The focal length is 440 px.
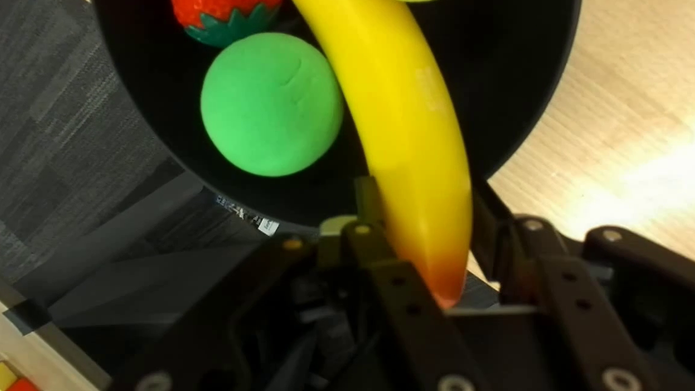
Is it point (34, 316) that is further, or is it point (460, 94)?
point (34, 316)

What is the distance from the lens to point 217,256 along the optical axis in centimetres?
123.9

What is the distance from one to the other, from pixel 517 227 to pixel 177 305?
0.961 m

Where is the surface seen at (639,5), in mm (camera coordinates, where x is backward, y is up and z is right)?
(-178, 79, 121)

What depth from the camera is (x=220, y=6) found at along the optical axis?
17.5cm

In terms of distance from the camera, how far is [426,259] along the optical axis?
0.149 meters

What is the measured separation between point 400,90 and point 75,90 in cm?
142.2

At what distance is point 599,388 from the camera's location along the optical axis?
7.0 cm

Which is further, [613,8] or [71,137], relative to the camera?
[71,137]

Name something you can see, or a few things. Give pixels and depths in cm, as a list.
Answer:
- black bowl [515,78]: 17.2 cm

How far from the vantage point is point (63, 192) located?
147.0 cm

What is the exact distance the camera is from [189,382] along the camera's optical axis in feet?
0.262

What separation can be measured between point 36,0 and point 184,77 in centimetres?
136.3

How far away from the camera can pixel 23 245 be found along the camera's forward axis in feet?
5.378

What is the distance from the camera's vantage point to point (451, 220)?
150 millimetres

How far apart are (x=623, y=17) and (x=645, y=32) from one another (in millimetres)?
11

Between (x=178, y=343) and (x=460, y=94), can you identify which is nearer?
(x=178, y=343)

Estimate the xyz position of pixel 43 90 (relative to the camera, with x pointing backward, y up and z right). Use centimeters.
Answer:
(-133.3, 31.0, -89.6)
